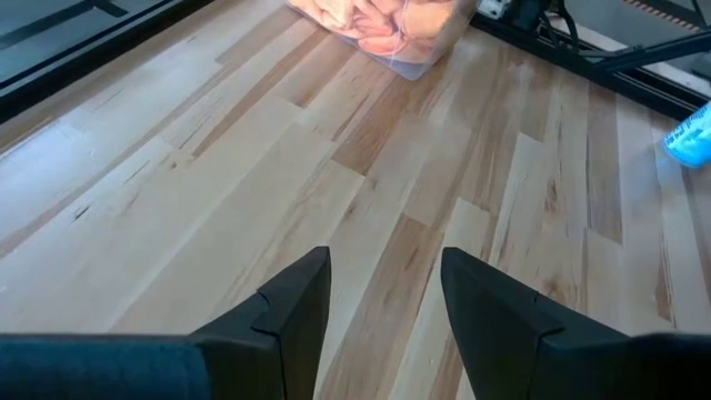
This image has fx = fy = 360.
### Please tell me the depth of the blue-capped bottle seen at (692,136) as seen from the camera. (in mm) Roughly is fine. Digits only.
457

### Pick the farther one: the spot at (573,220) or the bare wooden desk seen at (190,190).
spot at (573,220)

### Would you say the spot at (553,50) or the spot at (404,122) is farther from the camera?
spot at (553,50)

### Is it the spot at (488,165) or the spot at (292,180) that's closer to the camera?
spot at (292,180)

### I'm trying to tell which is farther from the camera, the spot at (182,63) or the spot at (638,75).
spot at (638,75)

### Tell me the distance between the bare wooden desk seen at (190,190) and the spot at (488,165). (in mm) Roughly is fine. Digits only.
296

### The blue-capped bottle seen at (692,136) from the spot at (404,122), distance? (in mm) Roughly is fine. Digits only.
383

